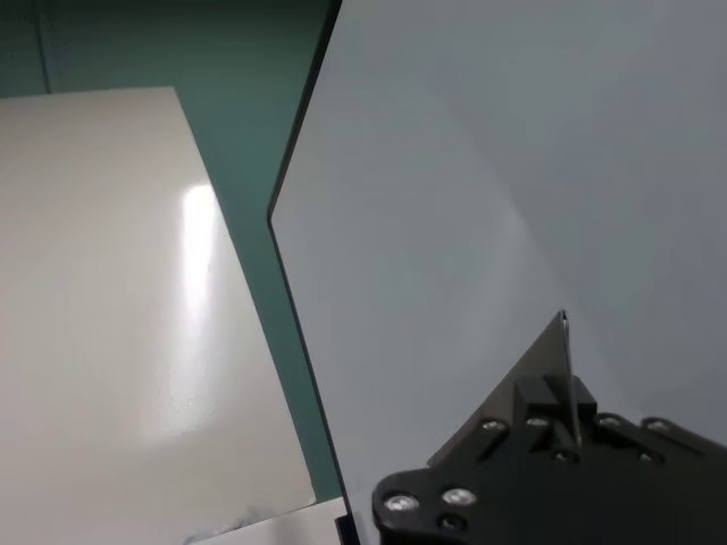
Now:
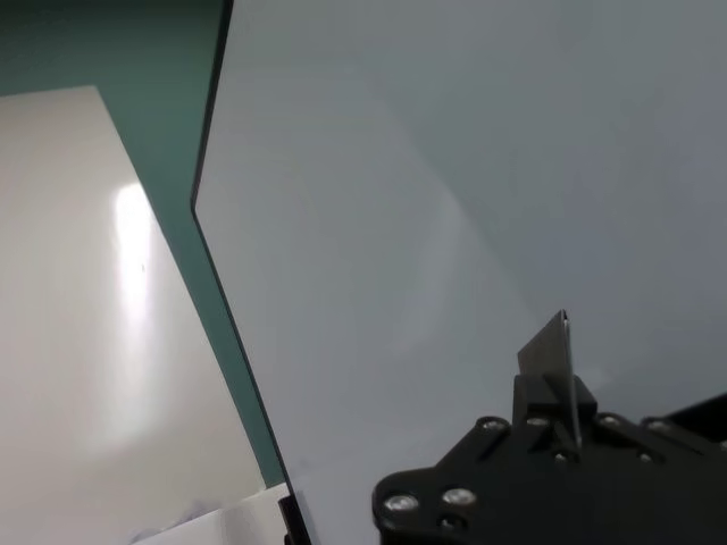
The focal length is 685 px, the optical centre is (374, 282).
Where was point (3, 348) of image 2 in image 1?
[72, 338]
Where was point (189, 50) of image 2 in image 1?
[263, 56]
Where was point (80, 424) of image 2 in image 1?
[140, 418]
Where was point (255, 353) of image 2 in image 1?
[322, 366]
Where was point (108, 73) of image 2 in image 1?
[185, 74]
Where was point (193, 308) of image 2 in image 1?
[254, 311]
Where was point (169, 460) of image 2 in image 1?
[223, 461]
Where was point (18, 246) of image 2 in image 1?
[92, 240]
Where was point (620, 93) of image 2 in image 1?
out of view
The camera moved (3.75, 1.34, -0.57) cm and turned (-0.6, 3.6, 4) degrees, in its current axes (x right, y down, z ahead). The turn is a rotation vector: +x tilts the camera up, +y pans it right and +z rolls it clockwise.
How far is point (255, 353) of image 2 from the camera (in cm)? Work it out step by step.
In image 1: (322, 366)
Lens distortion: small
With the camera's turn undone = (322, 366) rotated by (0.6, -3.6, -4) degrees = (284, 364)
Parallax in x = 284 − 255 = 29 px
Pixels from centre = 284 − 374 = -90 px
Depth = (focal length × move right − pixels from centre × move ahead) ÷ parallax = (685 × 3.75 − (-90) × (-0.57)) ÷ 29 = (2568.75 − 51.3) ÷ 29 = 2517.45 ÷ 29 = 86.8 cm
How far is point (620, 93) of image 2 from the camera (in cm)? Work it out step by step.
In image 1: out of view, so can't triangulate
Depth ≈ 27.0 cm
